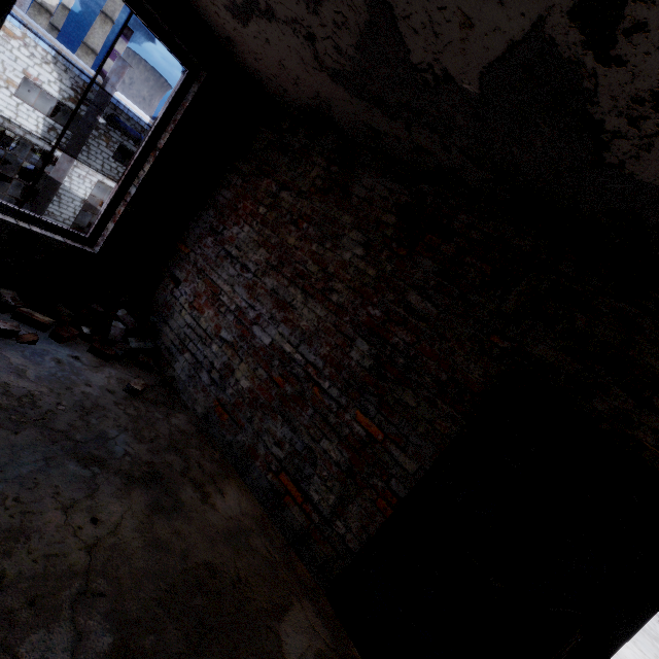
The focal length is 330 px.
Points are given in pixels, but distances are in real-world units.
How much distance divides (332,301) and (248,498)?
1.90 metres

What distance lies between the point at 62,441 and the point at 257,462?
4.82ft

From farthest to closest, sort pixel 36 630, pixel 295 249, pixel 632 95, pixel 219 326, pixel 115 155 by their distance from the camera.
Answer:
pixel 115 155
pixel 219 326
pixel 295 249
pixel 36 630
pixel 632 95

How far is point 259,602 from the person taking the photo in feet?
7.06

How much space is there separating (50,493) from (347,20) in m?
3.23

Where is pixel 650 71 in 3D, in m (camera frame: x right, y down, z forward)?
(1.13, -0.91, 1.16)

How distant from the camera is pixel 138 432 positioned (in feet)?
9.00

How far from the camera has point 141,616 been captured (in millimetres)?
1694

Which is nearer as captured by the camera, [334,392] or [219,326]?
[334,392]

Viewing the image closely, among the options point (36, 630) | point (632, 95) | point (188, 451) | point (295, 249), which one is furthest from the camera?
point (295, 249)

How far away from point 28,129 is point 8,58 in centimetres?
280

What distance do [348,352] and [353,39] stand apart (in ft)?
6.98

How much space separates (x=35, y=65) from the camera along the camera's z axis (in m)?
15.3

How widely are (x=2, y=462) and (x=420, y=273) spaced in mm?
3006

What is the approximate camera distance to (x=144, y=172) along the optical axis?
3473 mm

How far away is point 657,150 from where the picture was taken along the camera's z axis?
139 cm

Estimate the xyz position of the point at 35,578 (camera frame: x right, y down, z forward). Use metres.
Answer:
(-1.39, 1.18, 1.56)

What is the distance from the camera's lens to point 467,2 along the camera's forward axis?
4.47 feet

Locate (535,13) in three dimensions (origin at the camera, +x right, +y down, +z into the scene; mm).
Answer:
(775, -1184, 1236)

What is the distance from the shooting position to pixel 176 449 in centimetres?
286

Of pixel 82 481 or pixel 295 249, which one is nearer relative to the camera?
pixel 82 481

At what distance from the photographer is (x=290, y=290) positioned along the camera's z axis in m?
3.22
